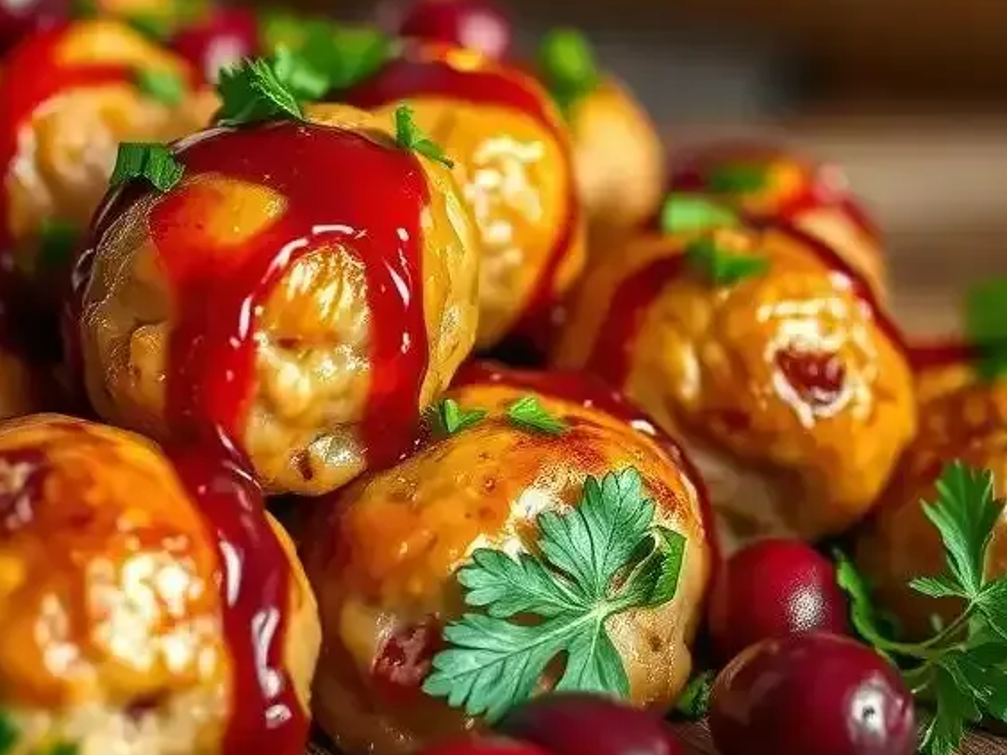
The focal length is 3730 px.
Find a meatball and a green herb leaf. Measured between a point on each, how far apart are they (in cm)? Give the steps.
Meatball: pixel (97, 609), depth ≈ 28.4 cm
Green herb leaf: pixel (556, 602), depth ≈ 30.6 cm
Gap in the image plane ≈ 3.7 cm
Depth gap = 30.6 - 28.4 = 2.2 cm
Straight-line distance = √(gap in the image plane² + depth gap²) = √(3.7² + 2.2²) = 4.3 cm
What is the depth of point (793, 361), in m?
0.337
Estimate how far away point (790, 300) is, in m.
0.339
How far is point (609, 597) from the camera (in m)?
0.310
